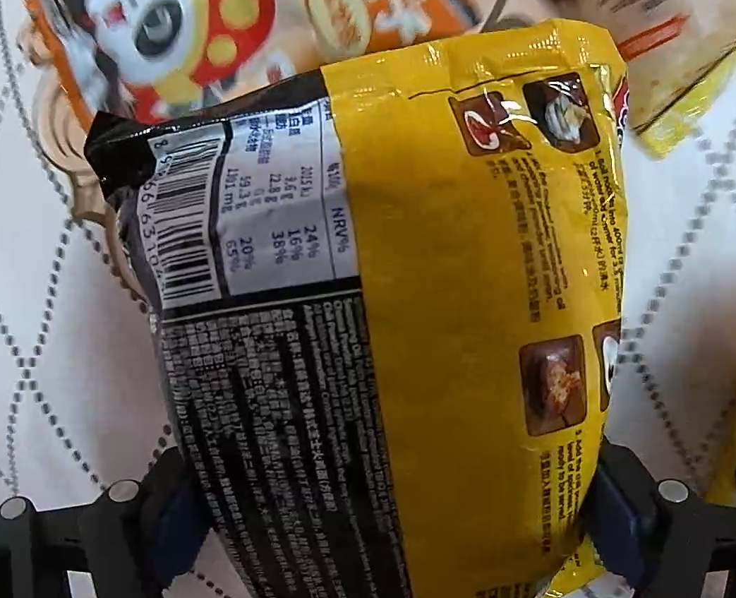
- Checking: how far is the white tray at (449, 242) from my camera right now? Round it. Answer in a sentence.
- No white tray in view, so I can't say.
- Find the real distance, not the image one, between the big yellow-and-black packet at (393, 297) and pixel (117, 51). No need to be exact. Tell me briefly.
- Estimated: 132 millimeters.
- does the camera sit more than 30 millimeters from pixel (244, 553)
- Yes.
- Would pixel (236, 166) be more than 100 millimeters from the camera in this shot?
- No.
